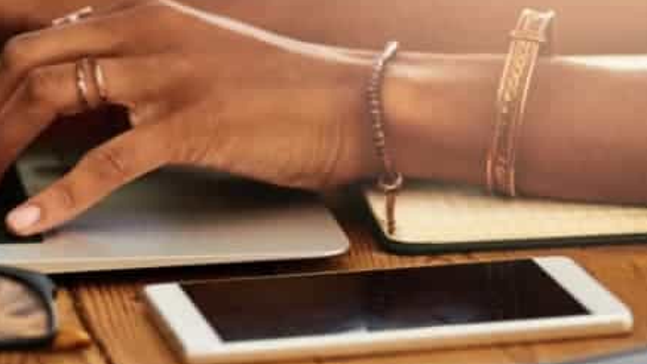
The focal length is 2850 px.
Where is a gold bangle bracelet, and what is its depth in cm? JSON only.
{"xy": [379, 135], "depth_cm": 90.3}
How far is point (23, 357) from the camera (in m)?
0.815
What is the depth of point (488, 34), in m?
1.041
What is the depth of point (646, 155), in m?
0.893
